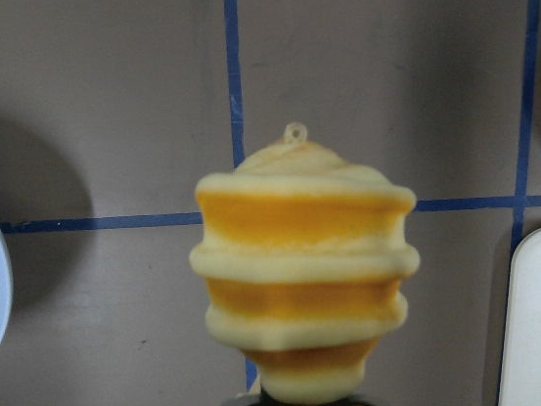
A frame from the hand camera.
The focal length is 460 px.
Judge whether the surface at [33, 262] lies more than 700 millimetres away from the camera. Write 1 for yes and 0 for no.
0
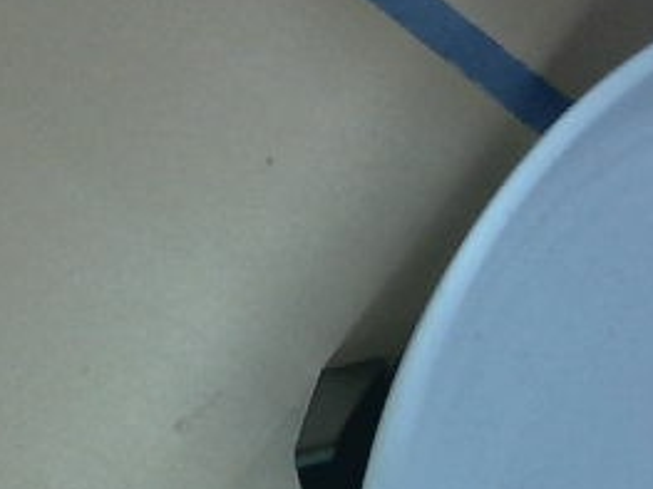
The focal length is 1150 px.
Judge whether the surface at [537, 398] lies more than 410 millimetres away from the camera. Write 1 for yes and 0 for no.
0
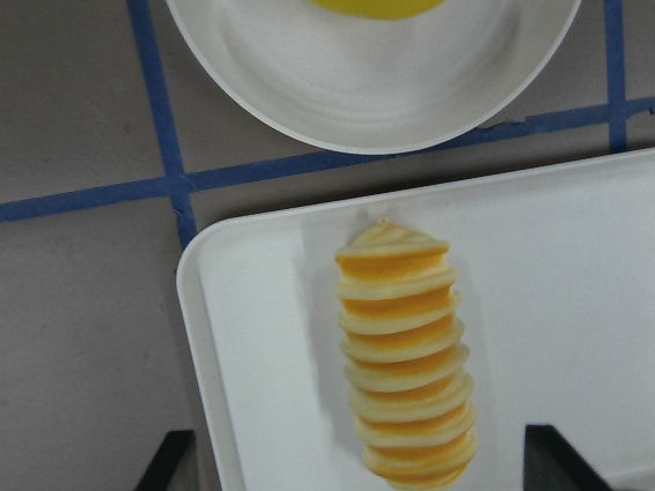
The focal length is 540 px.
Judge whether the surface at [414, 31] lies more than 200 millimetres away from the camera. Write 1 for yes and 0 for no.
1
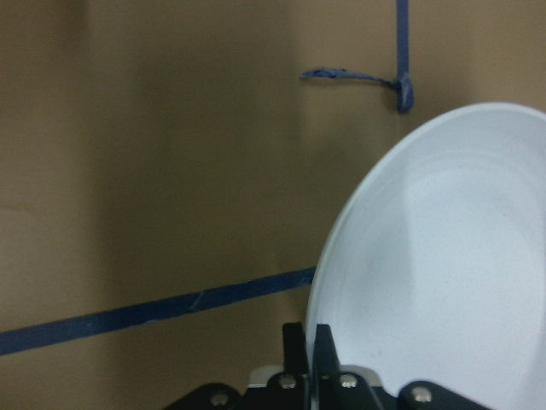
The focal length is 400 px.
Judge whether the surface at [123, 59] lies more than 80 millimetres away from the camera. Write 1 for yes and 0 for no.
1
